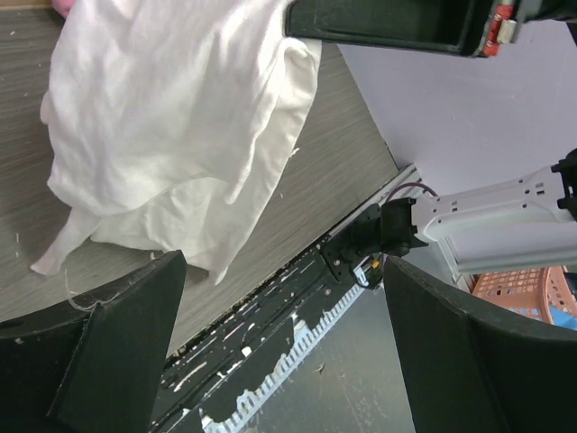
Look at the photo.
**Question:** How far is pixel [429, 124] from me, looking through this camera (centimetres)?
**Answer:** ~79.6 cm

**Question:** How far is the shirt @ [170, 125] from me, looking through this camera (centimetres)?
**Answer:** ~18.7 cm

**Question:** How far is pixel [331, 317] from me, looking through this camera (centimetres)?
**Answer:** ~59.8 cm

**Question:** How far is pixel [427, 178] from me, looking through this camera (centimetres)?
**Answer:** ~86.1 cm

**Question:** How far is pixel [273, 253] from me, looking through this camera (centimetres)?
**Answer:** ~55.6 cm

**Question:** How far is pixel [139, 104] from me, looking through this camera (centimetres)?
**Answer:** ~18.1 cm

